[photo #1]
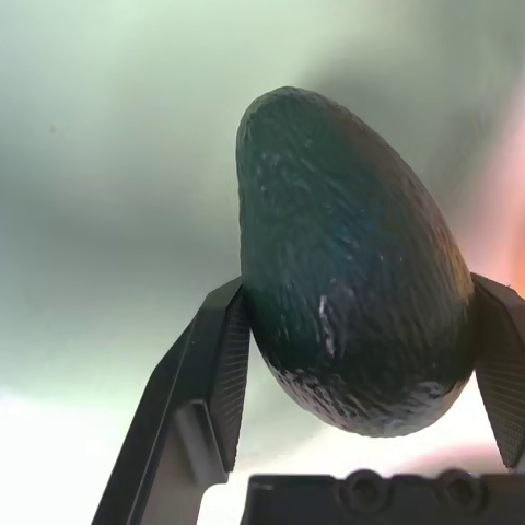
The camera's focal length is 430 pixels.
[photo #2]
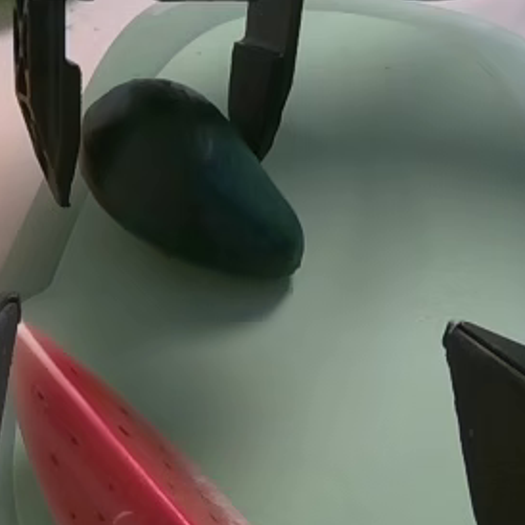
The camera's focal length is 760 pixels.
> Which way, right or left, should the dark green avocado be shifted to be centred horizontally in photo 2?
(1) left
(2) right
(2)
